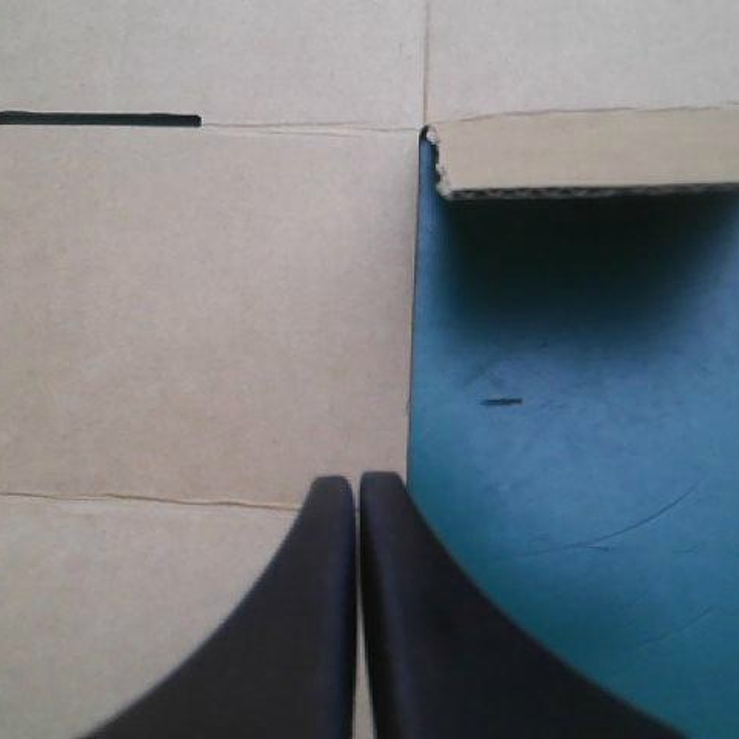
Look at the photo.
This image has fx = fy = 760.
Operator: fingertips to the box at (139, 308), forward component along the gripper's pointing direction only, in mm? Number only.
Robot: 86
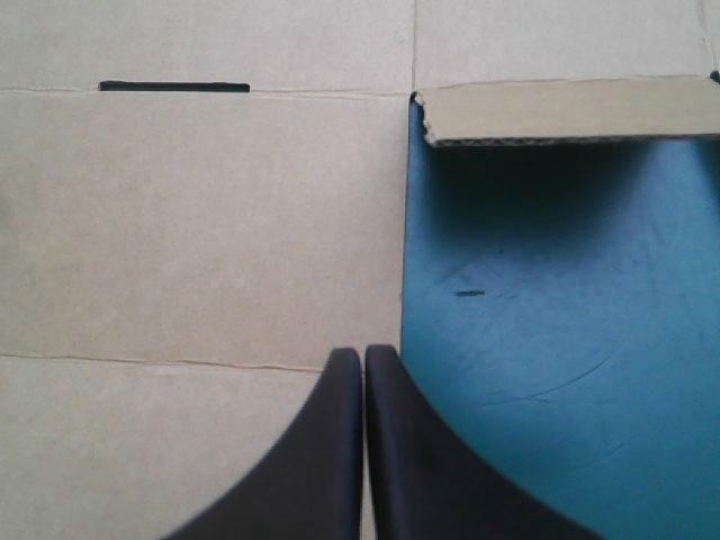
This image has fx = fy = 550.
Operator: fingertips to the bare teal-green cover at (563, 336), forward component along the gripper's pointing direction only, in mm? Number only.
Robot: 56
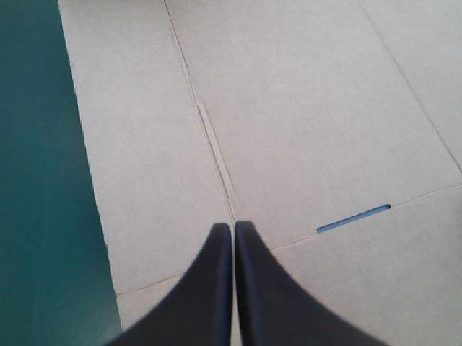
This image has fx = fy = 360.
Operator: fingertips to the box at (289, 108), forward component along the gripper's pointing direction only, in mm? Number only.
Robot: 203
